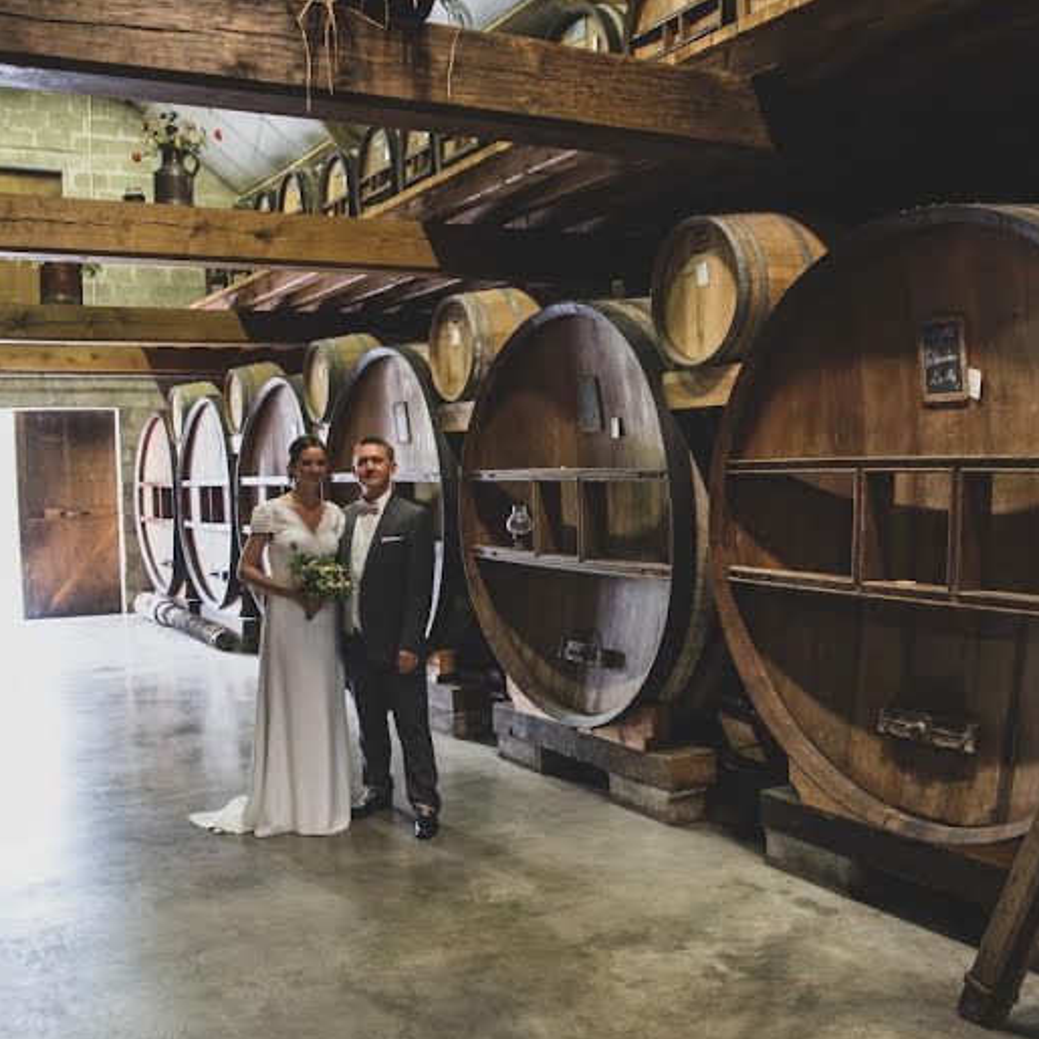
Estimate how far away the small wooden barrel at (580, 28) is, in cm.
501.6
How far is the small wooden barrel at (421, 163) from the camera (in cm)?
678.5
